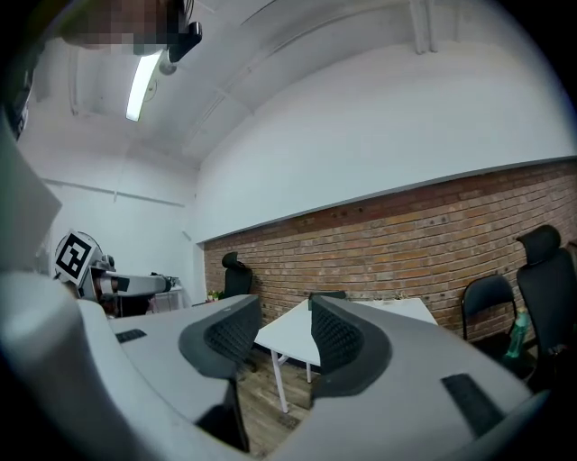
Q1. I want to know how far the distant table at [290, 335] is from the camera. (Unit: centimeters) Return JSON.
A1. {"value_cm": 54.6}

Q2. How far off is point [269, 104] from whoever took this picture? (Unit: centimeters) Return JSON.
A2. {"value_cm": 148.0}

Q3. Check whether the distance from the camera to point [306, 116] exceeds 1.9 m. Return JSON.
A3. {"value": false}

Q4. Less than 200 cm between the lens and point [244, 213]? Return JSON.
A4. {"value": true}

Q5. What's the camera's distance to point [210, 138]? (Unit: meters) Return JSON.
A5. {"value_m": 2.058}

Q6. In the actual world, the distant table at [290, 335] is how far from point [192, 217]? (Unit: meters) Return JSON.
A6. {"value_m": 2.814}

